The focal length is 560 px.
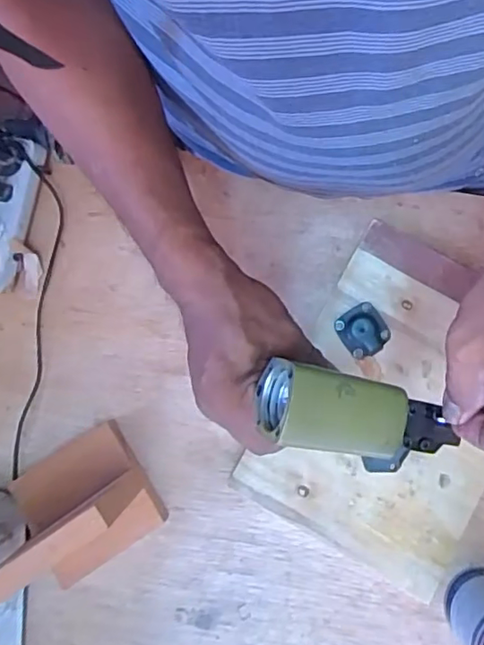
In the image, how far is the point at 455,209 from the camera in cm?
53.7

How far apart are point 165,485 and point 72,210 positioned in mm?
274

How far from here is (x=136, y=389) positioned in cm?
56.0

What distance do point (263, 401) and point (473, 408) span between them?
0.397ft

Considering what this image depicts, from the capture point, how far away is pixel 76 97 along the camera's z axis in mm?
345

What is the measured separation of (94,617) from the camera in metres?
0.551

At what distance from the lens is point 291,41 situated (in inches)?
9.11

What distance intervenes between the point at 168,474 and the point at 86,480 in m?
0.070

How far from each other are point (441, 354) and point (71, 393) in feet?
1.153

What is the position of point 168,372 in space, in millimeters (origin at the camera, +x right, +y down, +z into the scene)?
(-68, 44, 550)

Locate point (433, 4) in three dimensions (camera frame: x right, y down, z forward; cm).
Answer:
(7.6, -12.6, 20.4)

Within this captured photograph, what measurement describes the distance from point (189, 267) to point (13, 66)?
6.62 inches

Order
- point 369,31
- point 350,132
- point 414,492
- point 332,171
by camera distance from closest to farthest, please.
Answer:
point 369,31 → point 350,132 → point 332,171 → point 414,492

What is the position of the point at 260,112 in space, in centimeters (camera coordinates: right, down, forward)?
(1.0, -11.1, 28.6)

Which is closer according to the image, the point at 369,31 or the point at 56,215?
the point at 369,31

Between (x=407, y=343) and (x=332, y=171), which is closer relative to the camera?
(x=332, y=171)

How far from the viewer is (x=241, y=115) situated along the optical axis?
0.303 metres

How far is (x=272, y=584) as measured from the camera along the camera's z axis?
54.0cm

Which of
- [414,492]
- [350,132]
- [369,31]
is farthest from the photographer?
[414,492]

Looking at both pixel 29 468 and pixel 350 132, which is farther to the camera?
pixel 29 468

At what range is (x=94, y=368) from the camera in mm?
565

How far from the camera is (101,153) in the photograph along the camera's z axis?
356mm

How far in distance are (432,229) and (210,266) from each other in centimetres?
27.3
